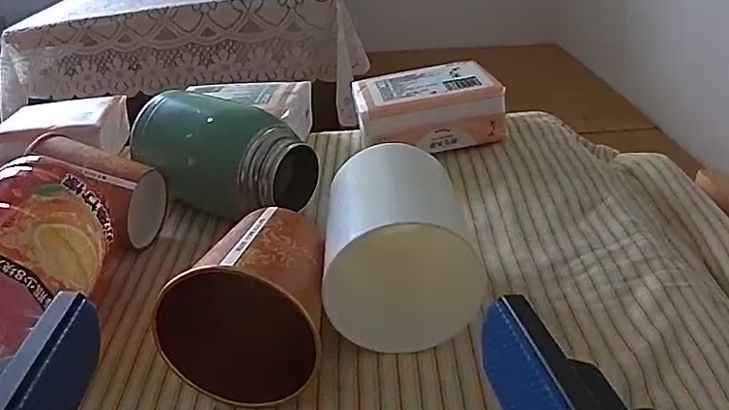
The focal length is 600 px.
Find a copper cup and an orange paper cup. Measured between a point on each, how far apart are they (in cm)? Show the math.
Copper cup: pixel (234, 327), depth ≈ 26.4 cm
Orange paper cup: pixel (131, 188), depth ≈ 35.5 cm
Offset across the image ≈ 9.0 cm
Depth offset = 35.5 - 26.4 = 9.1 cm
Straight-line distance = sqrt(offset across the image^2 + depth offset^2) = sqrt(9.0^2 + 9.1^2) = 12.8 cm
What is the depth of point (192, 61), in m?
1.166
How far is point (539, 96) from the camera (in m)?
1.417
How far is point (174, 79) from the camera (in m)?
1.183
